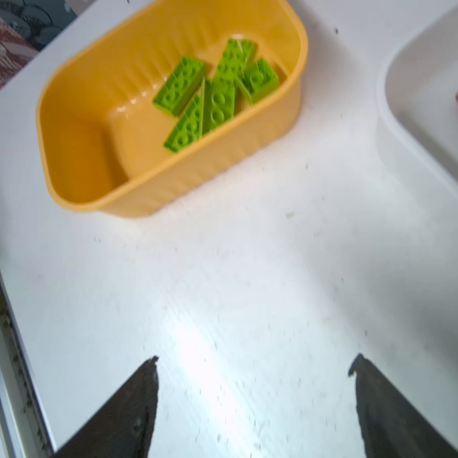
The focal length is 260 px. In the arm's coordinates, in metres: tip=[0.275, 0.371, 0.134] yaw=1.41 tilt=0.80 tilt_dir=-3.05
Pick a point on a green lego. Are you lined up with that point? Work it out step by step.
Green lego: pixel (239, 51)
Where the gripper would land if lowered straight down: (292, 338)
Offset right in the picture ≈ -0.042 m
Offset up in the picture ≈ 0.266 m
Picture right, in the arm's axes = (cos(yaw), sin(yaw)) = (cos(1.41), sin(1.41)) = (0.160, 0.987)
Picture up, in the arm's axes = (-sin(yaw), cos(yaw)) = (-0.987, 0.160)
Move = offset right × picture right + offset up × picture up = -0.042 × (0.160, 0.987) + 0.266 × (-0.987, 0.160) = (-0.269, 0.001) m
Goal = tip + move = (0.275, 0.371) + (-0.269, 0.001) = (0.006, 0.372) m
Length of the move = √((-0.269)² + 0.001²) = 0.269 m
Lined up (within 0.02 m)? 0.269 ≥ 0.02, so no
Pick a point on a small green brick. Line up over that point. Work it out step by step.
Small green brick: pixel (178, 89)
Where the gripper would land if lowered straight down: (292, 338)
Offset right in the picture ≈ -0.111 m
Offset up in the picture ≈ 0.234 m
Picture right, in the arm's axes = (cos(yaw), sin(yaw)) = (cos(1.41), sin(1.41)) = (0.160, 0.987)
Picture up, in the arm's axes = (-sin(yaw), cos(yaw)) = (-0.987, 0.160)
Move = offset right × picture right + offset up × picture up = -0.111 × (0.160, 0.987) + 0.234 × (-0.987, 0.160) = (-0.249, -0.072) m
Goal = tip + move = (0.275, 0.371) + (-0.249, -0.072) = (0.026, 0.299) m
Length of the move = √((-0.249)² + (-0.072)²) = 0.259 m
Lined up before the move (within 0.02 m)? 0.259 ≥ 0.02, so no
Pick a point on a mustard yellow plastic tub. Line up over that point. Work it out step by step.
Mustard yellow plastic tub: pixel (112, 170)
Where the gripper would land if lowered straight down: (292, 338)
Offset right in the picture ≈ -0.192 m
Offset up in the picture ≈ 0.159 m
Picture right, in the arm's axes = (cos(yaw), sin(yaw)) = (cos(1.41), sin(1.41)) = (0.160, 0.987)
Picture up, in the arm's axes = (-sin(yaw), cos(yaw)) = (-0.987, 0.160)
Move = offset right × picture right + offset up × picture up = -0.192 × (0.160, 0.987) + 0.159 × (-0.987, 0.160) = (-0.188, -0.164) m
Goal = tip + move = (0.275, 0.371) + (-0.188, -0.164) = (0.087, 0.207) m
Length of the move = √((-0.188)² + (-0.164)²) = 0.249 m
Lined up before the move (within 0.02 m)? 0.249 ≥ 0.02, so no
